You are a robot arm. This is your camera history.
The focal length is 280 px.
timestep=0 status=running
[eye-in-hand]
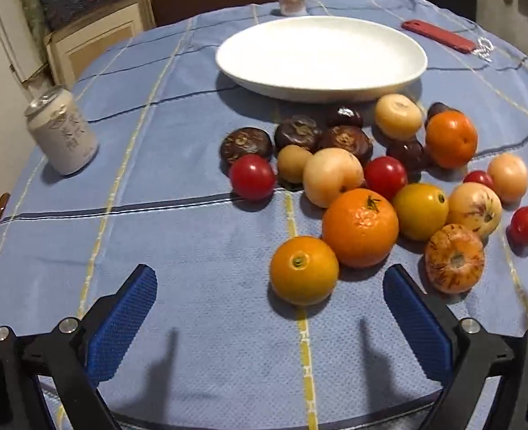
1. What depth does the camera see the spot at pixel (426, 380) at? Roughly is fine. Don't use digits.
Eleven centimetres
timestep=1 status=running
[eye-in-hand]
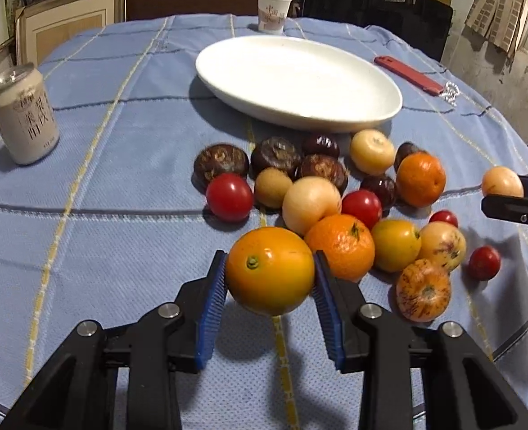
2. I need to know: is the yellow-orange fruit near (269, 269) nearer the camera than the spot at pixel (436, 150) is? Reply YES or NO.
YES
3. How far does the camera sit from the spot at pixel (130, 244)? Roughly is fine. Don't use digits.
Seventeen centimetres
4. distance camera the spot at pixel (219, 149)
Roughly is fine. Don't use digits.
Twenty-one centimetres
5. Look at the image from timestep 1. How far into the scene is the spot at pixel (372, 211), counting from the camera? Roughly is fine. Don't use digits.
Eighteen centimetres
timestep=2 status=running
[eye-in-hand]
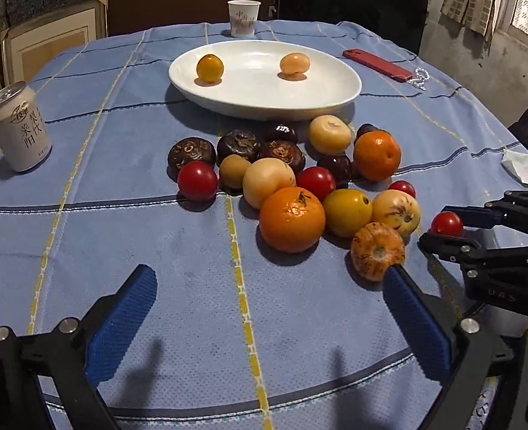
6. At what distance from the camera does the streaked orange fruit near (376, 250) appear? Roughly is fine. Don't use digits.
Seventeen centimetres
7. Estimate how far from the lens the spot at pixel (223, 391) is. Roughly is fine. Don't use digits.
Thirteen centimetres
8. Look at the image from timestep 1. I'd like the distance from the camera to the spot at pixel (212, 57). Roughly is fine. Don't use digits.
Thirty-one centimetres
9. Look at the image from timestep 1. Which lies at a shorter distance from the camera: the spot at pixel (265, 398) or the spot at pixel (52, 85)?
The spot at pixel (265, 398)
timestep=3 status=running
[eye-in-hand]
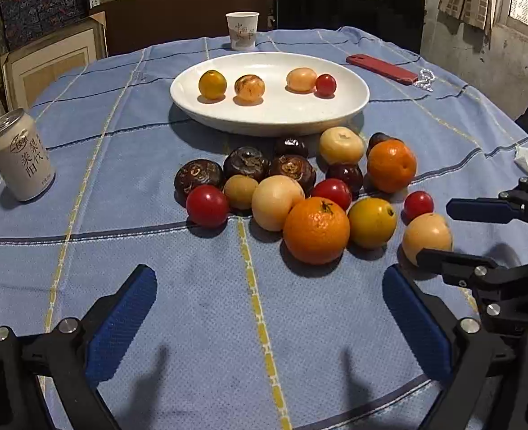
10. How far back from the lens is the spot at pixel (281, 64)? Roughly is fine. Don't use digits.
Forty-one centimetres
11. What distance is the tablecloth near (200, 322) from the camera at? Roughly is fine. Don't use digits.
Sixteen centimetres
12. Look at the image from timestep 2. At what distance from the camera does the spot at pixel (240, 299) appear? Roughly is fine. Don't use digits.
Seventeen centimetres
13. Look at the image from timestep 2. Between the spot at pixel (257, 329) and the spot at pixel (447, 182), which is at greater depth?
The spot at pixel (447, 182)
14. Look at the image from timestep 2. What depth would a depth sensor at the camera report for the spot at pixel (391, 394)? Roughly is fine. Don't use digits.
Thirteen centimetres
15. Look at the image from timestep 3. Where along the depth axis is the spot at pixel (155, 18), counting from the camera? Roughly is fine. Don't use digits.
One hundred centimetres
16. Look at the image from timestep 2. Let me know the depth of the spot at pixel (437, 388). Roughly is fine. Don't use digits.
Thirteen centimetres
